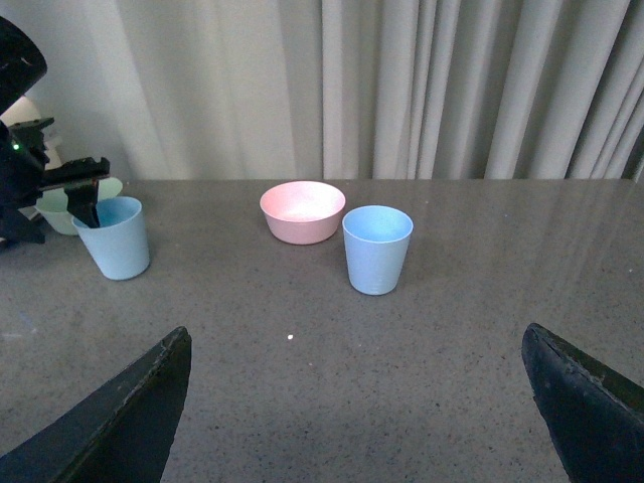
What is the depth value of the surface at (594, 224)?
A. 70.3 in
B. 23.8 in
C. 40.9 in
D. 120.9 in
B
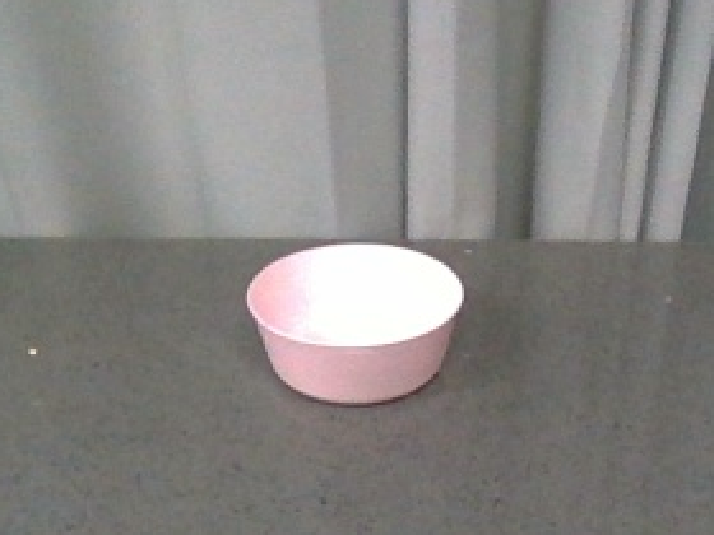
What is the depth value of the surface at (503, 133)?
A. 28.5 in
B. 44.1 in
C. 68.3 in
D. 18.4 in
A
